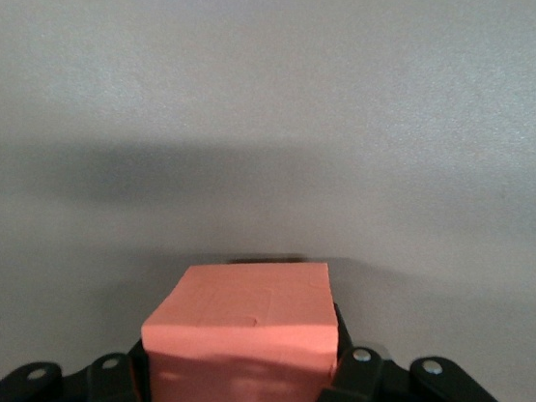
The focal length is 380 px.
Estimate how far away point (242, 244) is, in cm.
19.1
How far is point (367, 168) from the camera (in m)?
0.18
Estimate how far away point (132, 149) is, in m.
0.19
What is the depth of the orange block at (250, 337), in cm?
11.7
